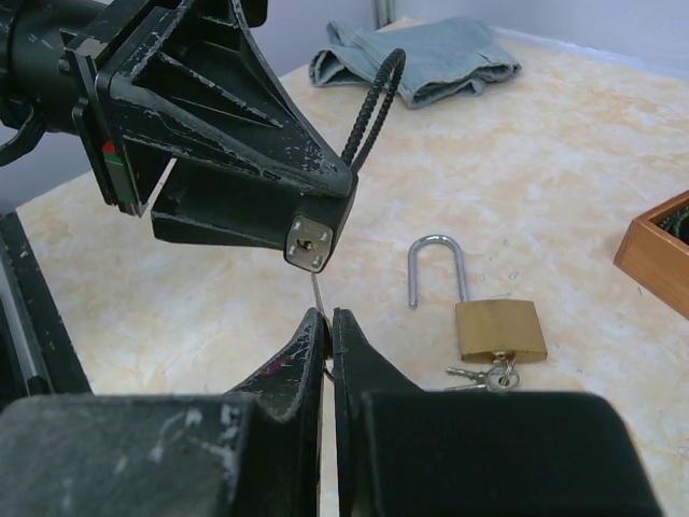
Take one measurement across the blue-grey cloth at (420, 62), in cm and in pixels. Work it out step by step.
Actual span ~ 28.0 cm
Endpoints: (309, 66), (515, 60)
Span in pixels = sqrt((515 - 309)**2 + (66 - 60)**2) = 206 px
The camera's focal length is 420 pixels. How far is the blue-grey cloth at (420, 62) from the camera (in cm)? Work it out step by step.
Depth = focal length * actual span / span in pixels = 420 * 28.0 / 206 = 57.1 cm
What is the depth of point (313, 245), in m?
0.160
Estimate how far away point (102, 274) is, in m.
0.419
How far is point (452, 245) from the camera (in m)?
0.368
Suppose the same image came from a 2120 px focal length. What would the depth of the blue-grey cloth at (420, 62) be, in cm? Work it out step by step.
Depth = focal length * actual span / span in pixels = 2120 * 28.0 / 206 = 288.2 cm
